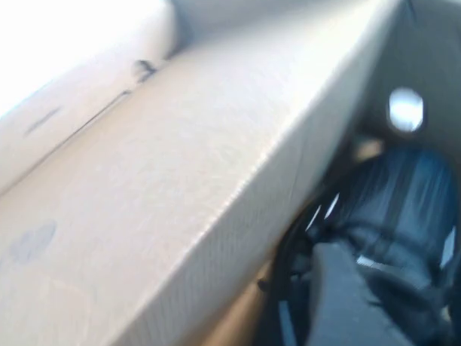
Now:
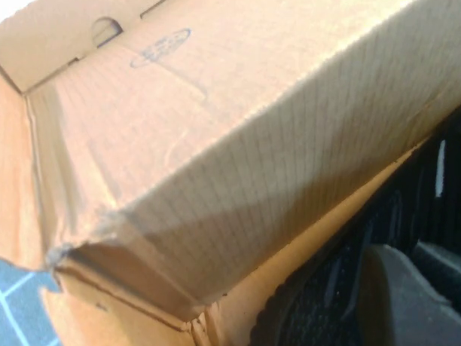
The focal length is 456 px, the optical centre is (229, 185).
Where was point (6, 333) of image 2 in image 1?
out of view
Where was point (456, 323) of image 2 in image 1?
on the gripper
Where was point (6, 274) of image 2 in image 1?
out of view
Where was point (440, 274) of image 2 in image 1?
on the gripper
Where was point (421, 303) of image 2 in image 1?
on the gripper
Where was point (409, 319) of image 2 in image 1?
on the gripper
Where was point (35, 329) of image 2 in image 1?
out of view
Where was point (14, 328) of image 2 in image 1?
out of view
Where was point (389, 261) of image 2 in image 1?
on the gripper
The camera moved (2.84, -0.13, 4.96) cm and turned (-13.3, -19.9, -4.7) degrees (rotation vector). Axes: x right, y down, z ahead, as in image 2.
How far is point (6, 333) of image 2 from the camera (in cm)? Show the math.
Same point in image 1: out of view, so can't triangulate
Depth ~ 24.3 cm
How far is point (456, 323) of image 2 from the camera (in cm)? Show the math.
Same point in image 1: it moves with the camera, so can't triangulate
Depth ~ 8.2 cm
